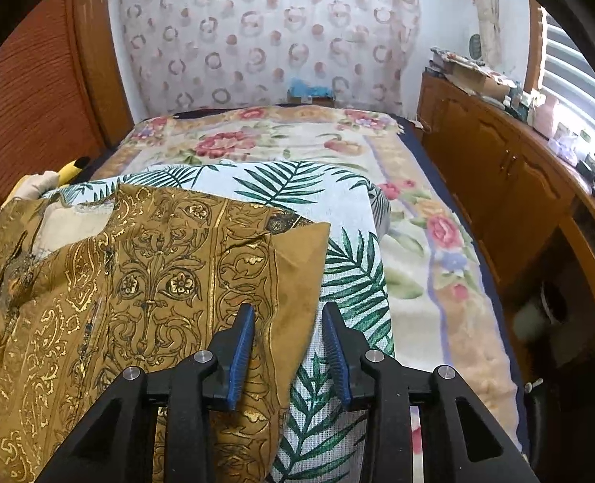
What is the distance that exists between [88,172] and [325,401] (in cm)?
120.6

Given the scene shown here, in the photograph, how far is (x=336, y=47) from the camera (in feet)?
4.487

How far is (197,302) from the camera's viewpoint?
0.130 m

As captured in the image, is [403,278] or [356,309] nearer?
[356,309]

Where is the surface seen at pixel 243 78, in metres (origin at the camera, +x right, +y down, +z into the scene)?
(-0.411, -1.292, 1.578)

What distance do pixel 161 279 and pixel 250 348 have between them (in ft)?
0.279

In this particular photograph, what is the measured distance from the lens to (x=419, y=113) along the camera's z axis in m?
1.654

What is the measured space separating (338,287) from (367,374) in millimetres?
73

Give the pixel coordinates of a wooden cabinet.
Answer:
(492, 165)

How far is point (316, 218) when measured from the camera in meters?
0.180

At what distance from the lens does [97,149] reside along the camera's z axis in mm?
926

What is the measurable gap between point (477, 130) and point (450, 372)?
1.449 meters

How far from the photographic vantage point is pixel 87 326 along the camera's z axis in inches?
4.53

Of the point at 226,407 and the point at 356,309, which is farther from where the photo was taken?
the point at 356,309

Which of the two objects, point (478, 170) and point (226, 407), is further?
point (478, 170)

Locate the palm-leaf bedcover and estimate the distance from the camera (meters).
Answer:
[345, 272], 0.148 meters

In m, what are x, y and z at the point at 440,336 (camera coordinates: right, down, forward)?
(0.265, 0.171, 0.369)

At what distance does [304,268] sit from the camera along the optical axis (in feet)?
0.447

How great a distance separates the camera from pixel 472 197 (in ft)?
3.624
